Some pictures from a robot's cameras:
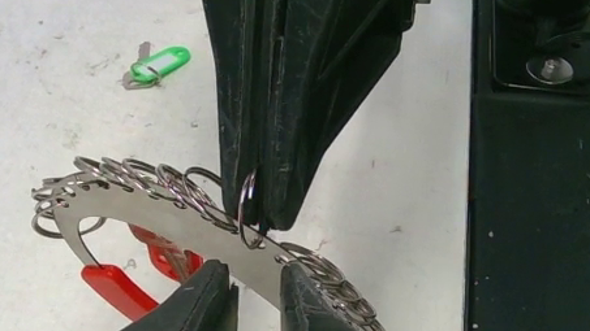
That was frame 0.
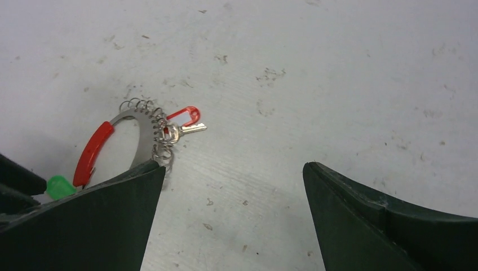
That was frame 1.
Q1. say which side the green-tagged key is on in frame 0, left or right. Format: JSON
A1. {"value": "left"}

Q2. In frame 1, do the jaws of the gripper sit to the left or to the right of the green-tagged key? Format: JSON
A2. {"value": "right"}

